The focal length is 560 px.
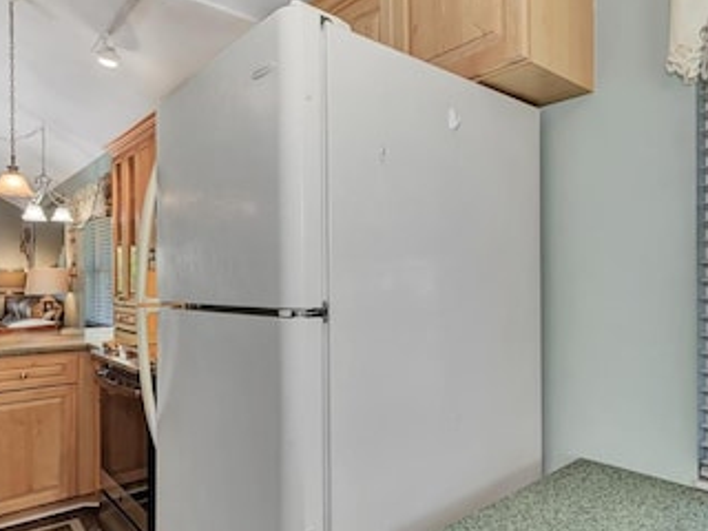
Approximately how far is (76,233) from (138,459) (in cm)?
418

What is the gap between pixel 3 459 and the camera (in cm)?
304

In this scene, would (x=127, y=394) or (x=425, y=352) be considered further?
(x=127, y=394)

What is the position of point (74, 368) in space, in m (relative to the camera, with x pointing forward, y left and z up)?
(3.23, 1.47, -0.56)

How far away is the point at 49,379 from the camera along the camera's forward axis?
3173mm

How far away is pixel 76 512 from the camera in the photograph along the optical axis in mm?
3224

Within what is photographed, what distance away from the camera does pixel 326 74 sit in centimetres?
107

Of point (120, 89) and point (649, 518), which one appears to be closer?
point (649, 518)

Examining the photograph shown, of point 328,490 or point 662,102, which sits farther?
point 662,102

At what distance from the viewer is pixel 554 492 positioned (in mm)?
1220

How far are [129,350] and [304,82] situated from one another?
2256mm

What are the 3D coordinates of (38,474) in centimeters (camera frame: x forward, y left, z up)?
(312, 160, -109)

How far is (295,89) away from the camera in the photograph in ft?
3.44

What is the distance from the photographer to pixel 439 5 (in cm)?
143

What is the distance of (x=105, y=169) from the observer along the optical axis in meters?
4.98

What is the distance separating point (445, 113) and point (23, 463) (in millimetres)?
2946

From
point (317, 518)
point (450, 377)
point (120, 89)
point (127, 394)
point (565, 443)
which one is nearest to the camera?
point (317, 518)

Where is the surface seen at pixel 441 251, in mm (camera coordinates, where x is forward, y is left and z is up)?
(1257, -209, 31)

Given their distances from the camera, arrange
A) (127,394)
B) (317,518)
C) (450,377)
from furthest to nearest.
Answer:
(127,394) → (450,377) → (317,518)

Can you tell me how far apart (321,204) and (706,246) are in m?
0.91

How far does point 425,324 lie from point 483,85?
0.64 metres

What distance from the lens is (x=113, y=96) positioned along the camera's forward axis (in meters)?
3.68

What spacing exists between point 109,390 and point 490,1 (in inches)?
92.8
